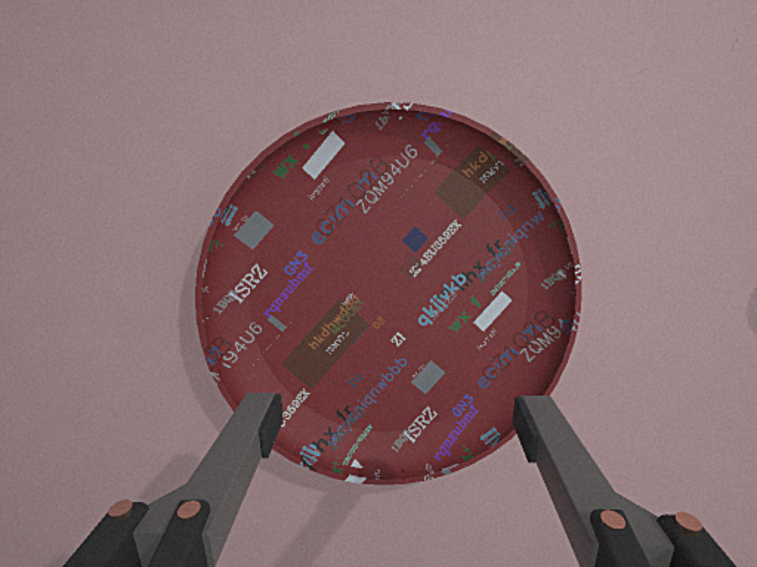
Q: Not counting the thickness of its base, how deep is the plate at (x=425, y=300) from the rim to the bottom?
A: Around 0.014 meters
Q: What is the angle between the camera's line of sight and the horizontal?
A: Around 80°
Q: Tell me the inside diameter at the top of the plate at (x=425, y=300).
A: Around 0.162 meters
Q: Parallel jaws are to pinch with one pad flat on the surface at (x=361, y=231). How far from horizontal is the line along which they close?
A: Around 90°
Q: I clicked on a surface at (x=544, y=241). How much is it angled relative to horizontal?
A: Around 30°
